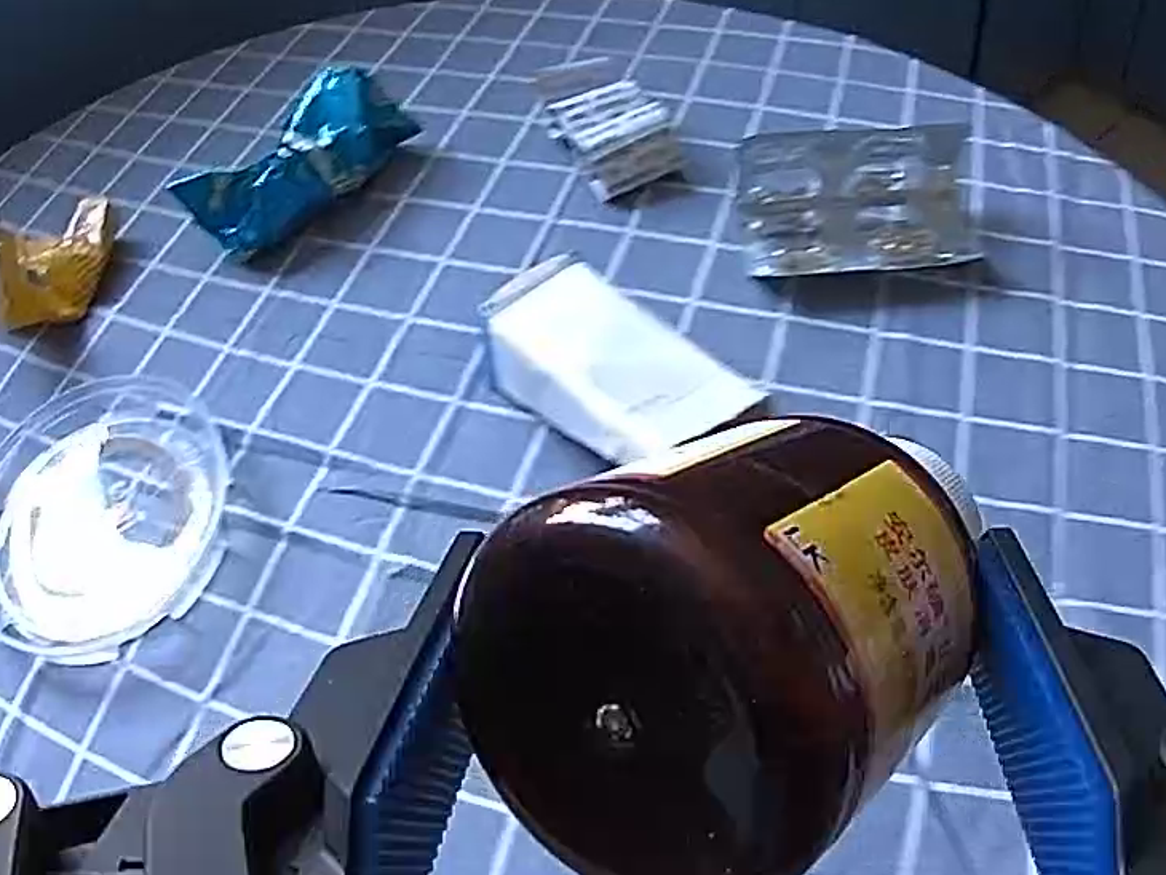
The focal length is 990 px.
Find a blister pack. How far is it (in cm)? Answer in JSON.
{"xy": [856, 198], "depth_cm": 30.1}
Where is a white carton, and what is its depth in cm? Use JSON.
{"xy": [615, 358], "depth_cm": 22.8}
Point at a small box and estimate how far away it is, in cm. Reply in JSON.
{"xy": [615, 130], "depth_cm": 31.4}
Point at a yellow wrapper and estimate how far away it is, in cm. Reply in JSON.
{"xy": [43, 264], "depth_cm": 27.1}
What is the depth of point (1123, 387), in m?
0.263
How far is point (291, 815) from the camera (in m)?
0.069
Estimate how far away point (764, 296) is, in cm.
28.7
